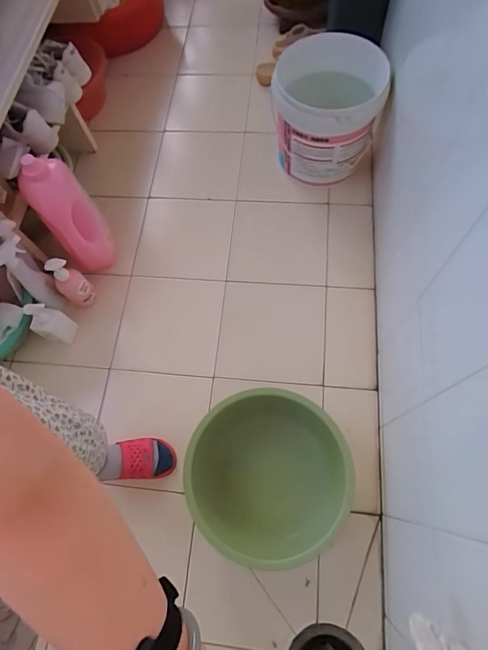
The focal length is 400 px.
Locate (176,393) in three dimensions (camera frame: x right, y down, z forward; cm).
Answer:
(-18.2, 18.5, 106.4)

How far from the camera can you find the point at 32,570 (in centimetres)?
23.9

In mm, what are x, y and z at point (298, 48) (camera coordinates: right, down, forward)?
(146, -745, 1064)

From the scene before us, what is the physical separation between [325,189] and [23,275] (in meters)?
0.90

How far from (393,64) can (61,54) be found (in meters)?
0.94

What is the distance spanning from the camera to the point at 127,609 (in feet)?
0.85

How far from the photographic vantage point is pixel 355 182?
1.26 metres

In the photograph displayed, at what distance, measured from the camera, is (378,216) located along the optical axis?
1211 mm

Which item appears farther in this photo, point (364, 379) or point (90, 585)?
point (364, 379)

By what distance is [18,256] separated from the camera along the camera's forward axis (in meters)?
0.94

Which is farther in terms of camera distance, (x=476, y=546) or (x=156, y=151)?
(x=156, y=151)

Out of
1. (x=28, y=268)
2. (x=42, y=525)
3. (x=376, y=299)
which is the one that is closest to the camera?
(x=42, y=525)

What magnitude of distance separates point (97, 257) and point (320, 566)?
3.095ft

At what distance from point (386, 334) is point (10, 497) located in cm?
98.7

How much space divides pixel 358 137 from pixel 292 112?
0.655ft

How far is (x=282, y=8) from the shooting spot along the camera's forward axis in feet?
4.20

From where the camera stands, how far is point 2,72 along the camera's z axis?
3.188ft

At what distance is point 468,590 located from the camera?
75.0 cm

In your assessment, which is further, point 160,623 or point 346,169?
point 346,169

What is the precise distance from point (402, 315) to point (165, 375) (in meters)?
0.64

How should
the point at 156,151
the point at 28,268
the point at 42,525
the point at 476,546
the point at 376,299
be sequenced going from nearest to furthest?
the point at 42,525
the point at 476,546
the point at 28,268
the point at 376,299
the point at 156,151

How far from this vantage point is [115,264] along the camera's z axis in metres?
1.15

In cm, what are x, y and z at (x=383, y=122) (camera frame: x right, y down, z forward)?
(44.9, -65.1, 127.1)
